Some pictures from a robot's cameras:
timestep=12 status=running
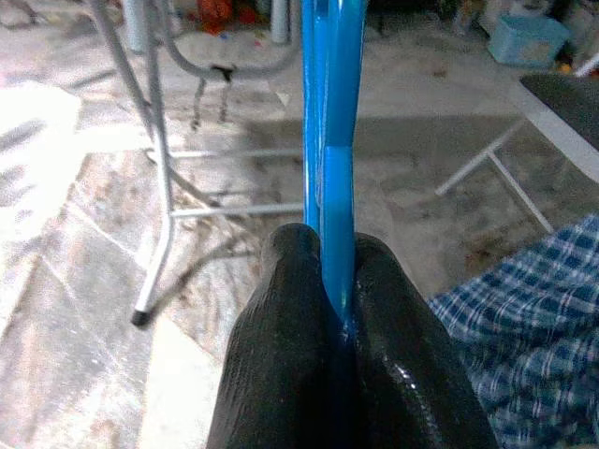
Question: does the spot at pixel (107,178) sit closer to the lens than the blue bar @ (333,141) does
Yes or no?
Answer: No

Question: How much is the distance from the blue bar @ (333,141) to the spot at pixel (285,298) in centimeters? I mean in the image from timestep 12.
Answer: 3.2 centimeters

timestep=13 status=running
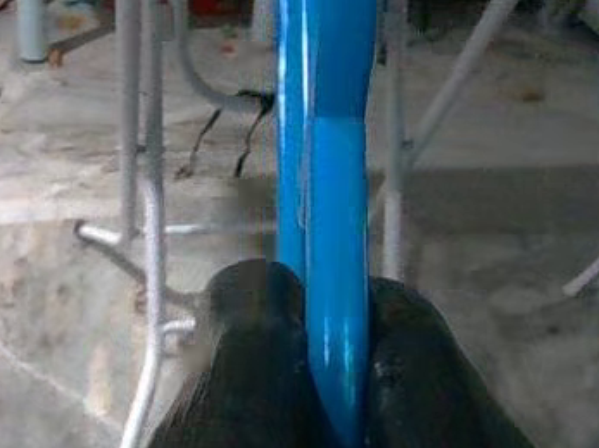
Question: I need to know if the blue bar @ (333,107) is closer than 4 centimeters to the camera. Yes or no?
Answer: No

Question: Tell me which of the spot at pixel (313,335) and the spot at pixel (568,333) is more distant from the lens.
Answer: The spot at pixel (568,333)

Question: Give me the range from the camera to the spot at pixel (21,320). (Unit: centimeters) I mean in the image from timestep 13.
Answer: 108.9 centimeters

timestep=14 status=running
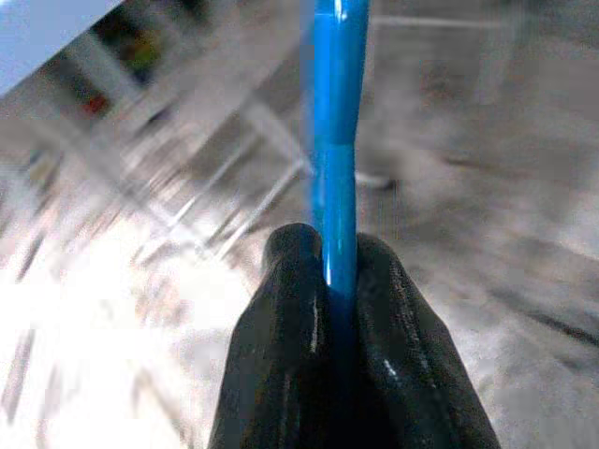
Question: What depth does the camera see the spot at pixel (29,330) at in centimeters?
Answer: 119.2 centimeters

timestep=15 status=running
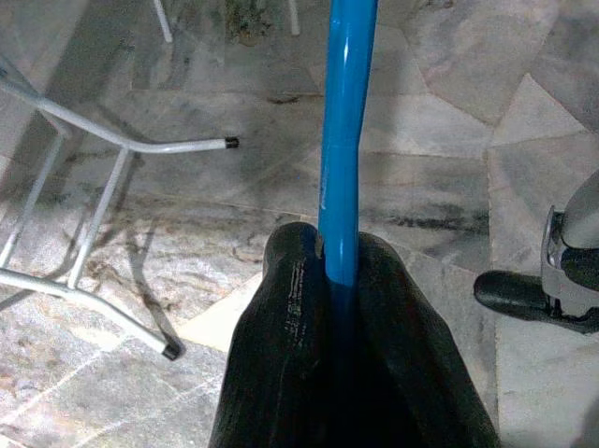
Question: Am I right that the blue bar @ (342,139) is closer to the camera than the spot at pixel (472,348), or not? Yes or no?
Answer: Yes

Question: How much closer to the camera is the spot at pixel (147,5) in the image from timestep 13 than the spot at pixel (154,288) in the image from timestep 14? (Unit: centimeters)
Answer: 36.4 centimeters

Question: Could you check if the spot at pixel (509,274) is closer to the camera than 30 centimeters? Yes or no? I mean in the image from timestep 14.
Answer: No

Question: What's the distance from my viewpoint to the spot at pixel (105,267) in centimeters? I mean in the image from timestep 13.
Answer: 120.9 centimeters

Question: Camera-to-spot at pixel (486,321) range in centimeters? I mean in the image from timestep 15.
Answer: 64.6 centimeters

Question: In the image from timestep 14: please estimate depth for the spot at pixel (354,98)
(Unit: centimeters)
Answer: 7.4 centimeters

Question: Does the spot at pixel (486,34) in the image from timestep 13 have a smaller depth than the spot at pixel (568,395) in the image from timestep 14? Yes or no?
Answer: No

